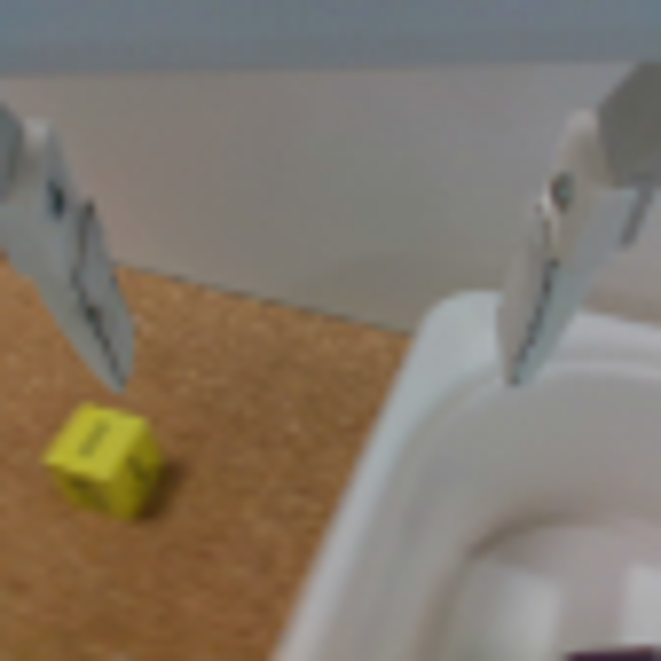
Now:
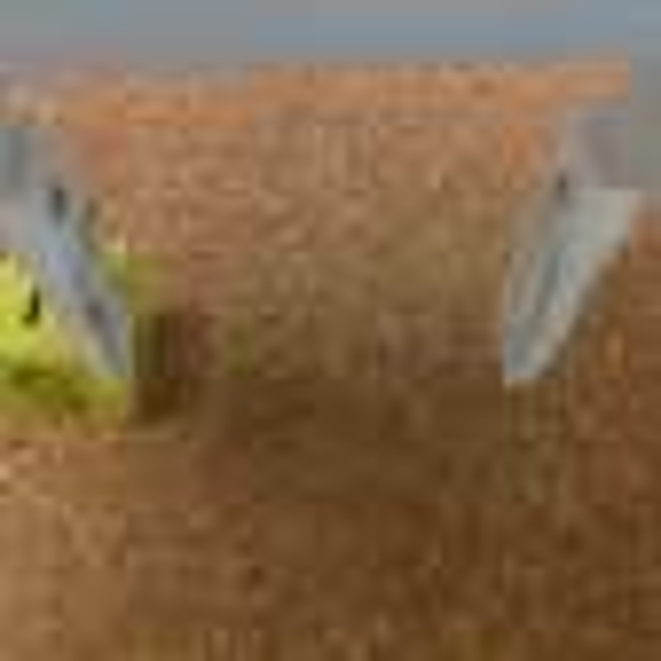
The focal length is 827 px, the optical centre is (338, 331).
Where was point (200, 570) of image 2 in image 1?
[134, 609]
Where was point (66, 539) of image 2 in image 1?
[75, 574]
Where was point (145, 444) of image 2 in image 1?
[132, 534]
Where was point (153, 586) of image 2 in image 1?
[107, 611]
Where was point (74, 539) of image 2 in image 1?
[78, 575]
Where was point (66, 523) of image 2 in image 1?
[78, 566]
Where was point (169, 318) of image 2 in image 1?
[170, 465]
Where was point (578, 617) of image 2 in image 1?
out of view
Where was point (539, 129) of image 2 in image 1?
hidden
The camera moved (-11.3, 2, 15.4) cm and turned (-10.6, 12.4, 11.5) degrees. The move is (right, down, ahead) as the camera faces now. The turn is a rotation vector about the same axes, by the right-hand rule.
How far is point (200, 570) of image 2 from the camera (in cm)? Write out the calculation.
Same point in image 1: (134, 609)
Lens distortion: small
Without the rotation = (134, 609) rotated by (10.6, -12.4, -11.5) degrees = (-5, 514)
Disparity in x = -5 - 200 = -205 px
Pixels from centre = -5 - 338 = -343 px
Depth = (focal length * move right - pixels from centre * move ahead) / disparity = (827 * (-11.3) - (-343) * 15.4) / (-205) = (-9345.1 - (-5282.2)) / (-205) = -4062.9 / (-205) = 19.8 cm
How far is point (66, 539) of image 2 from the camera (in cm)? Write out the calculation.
Same point in image 1: (75, 574)
Lens distortion: small
Without the rotation = (75, 574) rotated by (10.6, -12.4, -11.5) degrees = (-79, 497)
Disparity in x = -79 - 66 = -145 px
Pixels from centre = -79 - 338 = -417 px
Depth = (focal length * move right - pixels from centre * move ahead) / disparity = (827 * (-11.3) - (-417) * 15.4) / (-145) = (-9345.1 - (-6421.8)) / (-145) = -2923.3 / (-145) = 20.2 cm
